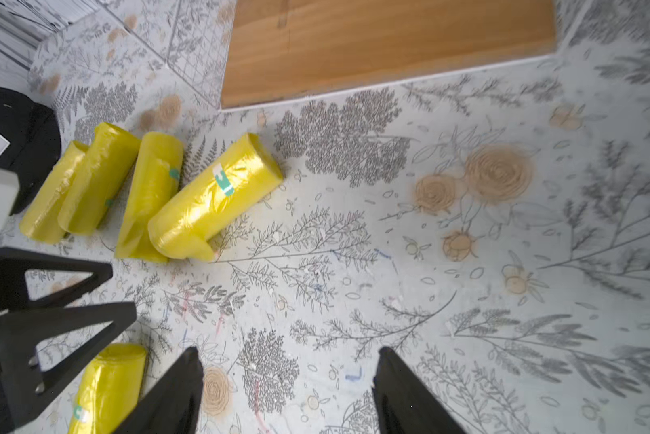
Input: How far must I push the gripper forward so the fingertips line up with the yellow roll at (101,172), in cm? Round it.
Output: 26 cm from the fingertips.
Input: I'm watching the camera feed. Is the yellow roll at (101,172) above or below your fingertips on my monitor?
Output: The yellow roll at (101,172) appears above the fingertips in the picture.
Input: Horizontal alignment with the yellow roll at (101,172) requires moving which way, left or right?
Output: Confirmed: left.
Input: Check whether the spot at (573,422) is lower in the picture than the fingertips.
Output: Yes.
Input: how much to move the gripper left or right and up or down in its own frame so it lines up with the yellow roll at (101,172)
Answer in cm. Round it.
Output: Go 24 cm left and 3 cm down.
